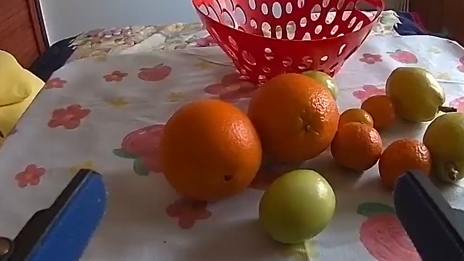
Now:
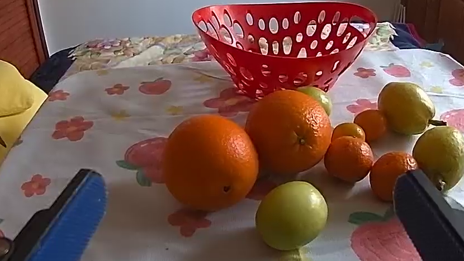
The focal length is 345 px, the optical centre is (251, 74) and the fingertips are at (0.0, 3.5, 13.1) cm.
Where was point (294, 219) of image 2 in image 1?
[300, 210]
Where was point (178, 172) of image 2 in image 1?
[176, 160]
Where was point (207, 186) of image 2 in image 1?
[207, 175]
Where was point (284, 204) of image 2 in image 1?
[289, 195]
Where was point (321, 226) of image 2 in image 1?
[329, 217]
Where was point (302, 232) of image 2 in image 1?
[309, 224]
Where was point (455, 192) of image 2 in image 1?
out of view
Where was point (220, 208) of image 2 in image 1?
[221, 198]
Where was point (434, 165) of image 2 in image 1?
[445, 153]
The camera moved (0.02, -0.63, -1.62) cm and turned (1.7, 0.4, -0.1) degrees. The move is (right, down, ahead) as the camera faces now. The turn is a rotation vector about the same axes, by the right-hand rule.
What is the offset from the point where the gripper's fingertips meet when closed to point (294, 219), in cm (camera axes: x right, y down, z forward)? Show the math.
Same point in image 1: (300, 210)
Lens distortion: too large to triangulate
Depth ~ 22.4 cm
Right of the camera ~ 3.0 cm
Down from the camera ~ 10.2 cm
Offset = (right, down, depth) - fingertips = (3.0, 10.2, 22.4) - (0.0, 3.5, 13.1) = (3.0, 6.7, 9.3) cm
Between the fingers? no
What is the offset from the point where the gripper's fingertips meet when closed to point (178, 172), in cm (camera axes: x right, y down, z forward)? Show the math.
Same point in image 1: (176, 160)
Lens distortion: small
Without the rotation = (176, 160) rotated by (-1.7, -0.4, 0.1) degrees = (173, 171)
Parallax in x = 173 - 178 = -5 px, too small to triangulate
Depth ~ 25.2 cm
Right of the camera ~ -5.6 cm
Down from the camera ~ 7.5 cm
Offset = (right, down, depth) - fingertips = (-5.6, 7.5, 25.2) - (0.0, 3.5, 13.1) = (-5.6, 4.0, 12.1) cm
Between the fingers? no
